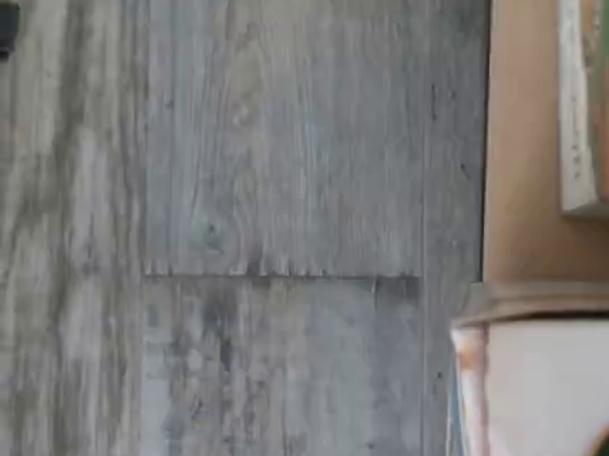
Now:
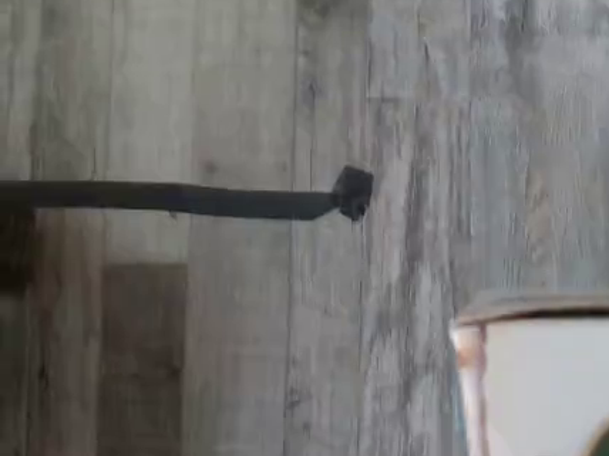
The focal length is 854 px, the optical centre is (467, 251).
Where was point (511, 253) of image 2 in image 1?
[206, 112]
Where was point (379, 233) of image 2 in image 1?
[25, 84]
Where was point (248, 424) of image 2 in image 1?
out of view
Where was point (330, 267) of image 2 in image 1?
out of view
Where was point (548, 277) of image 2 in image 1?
[257, 146]
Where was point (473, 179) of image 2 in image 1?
[154, 10]
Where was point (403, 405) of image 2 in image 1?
[56, 317]
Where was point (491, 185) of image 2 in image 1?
[180, 18]
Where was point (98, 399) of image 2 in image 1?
out of view
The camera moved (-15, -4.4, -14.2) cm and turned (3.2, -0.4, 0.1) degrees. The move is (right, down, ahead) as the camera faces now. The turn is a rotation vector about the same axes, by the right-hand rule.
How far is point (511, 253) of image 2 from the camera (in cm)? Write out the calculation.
In image 1: (206, 112)
Lens distortion: small
Without the rotation = (206, 112) rotated by (-3.2, 0.4, -0.1) degrees = (214, 161)
Shift in x = 214 - 511 = -297 px
Pixels from centre = 214 - 467 = -253 px
Depth = (focal length * move right - pixels from centre * move ahead) / shift = (854 * (-15) - (-253) * (-14.2)) / (-297) = (-12810 - 3592.6) / (-297) = -16402.6 / (-297) = 55.2 cm
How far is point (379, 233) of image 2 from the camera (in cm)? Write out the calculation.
In image 1: (25, 84)
Lens distortion: small
Without the rotation = (25, 84) rotated by (-3.2, 0.4, -0.1) degrees = (36, 134)
Shift in x = 36 - 379 = -343 px
Pixels from centre = 36 - 467 = -431 px
Depth = (focal length * move right - pixels from centre * move ahead) / shift = (854 * (-15) - (-431) * (-14.2)) / (-343) = (-12810 - 6120.2) / (-343) = -18930.2 / (-343) = 55.2 cm
